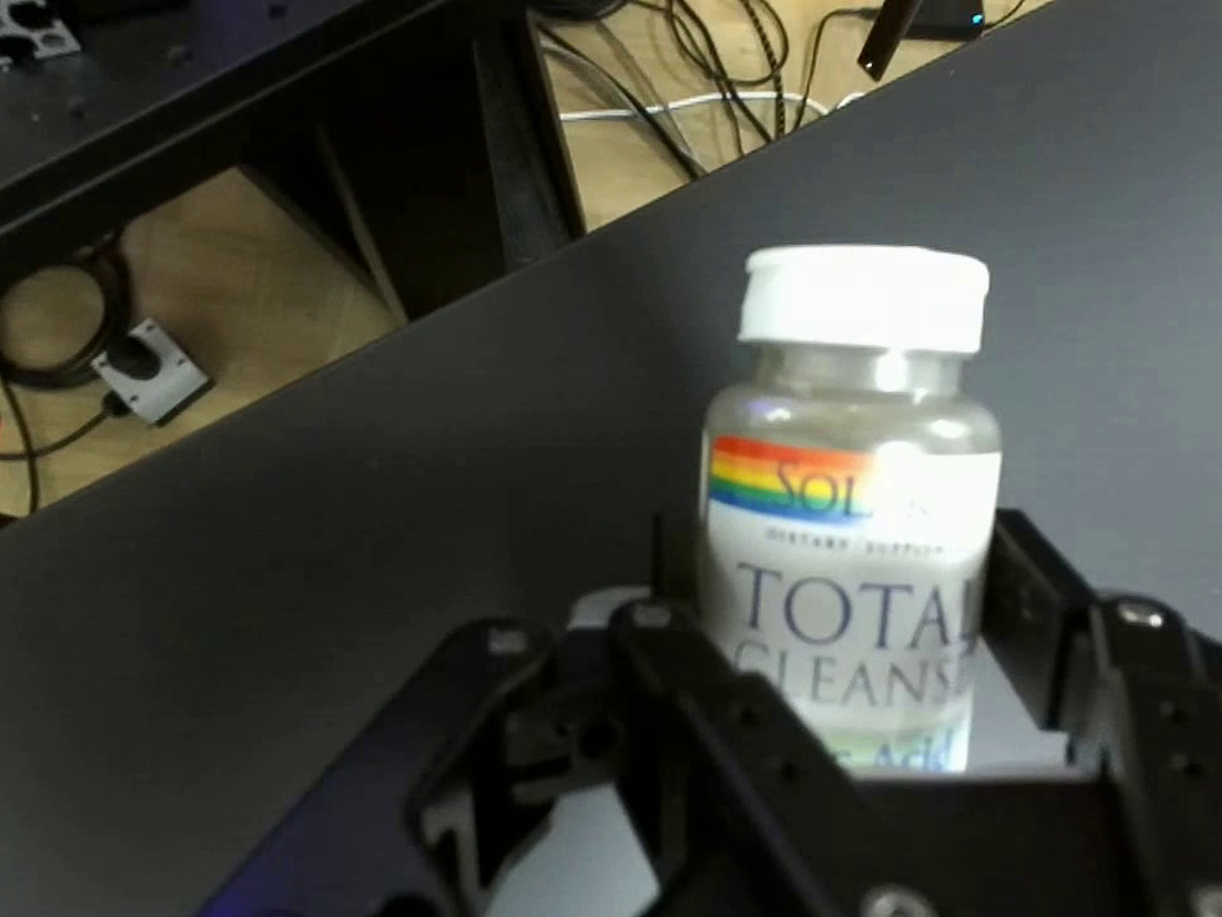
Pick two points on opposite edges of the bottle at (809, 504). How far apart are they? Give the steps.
True size ≈ 4.7 cm
Edges: (700, 499), (995, 513)
Size in pixels = √((995 − 700)² + (513 − 499)²) = 295 px
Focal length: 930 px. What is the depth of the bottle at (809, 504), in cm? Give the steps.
Distance = focal length × true size ÷ size in pixels = 930 × 4.7 ÷ 295 = 14.8 cm
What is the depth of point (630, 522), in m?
0.260
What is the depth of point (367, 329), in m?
1.063
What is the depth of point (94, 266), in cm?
101.9
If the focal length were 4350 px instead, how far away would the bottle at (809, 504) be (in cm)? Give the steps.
Distance = focal length × true size ÷ size in pixels = 4350 × 4.7 ÷ 295 = 69.3 cm
